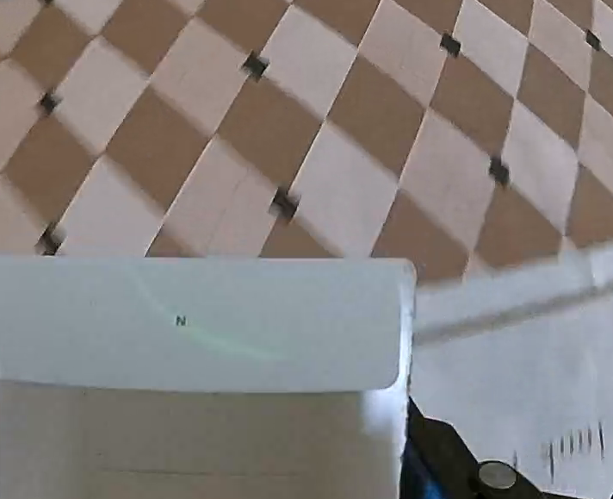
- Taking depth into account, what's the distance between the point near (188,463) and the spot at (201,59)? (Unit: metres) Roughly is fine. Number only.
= 0.24
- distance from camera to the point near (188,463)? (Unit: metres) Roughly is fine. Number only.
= 0.08
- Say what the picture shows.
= The picture shows a close view of a pale object marked with a small N in front of a brown and pale diamond-patterned surface, with a black mechanical part at the lower right.
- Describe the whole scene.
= A pale, flat-faced object with a rounded corner and a small dark letter N fills the lower left of the view. Behind it is a surface patterned with brown and pale diamonds and small dark accents. At the lower right there is a plain pale area with some short dark marks, along with a black mechanical part.
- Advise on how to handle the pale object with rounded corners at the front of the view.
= Hold it gently by its edges and keep it level, so it isn't bent or scratched.
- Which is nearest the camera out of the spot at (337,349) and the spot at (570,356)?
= spot at (337,349)
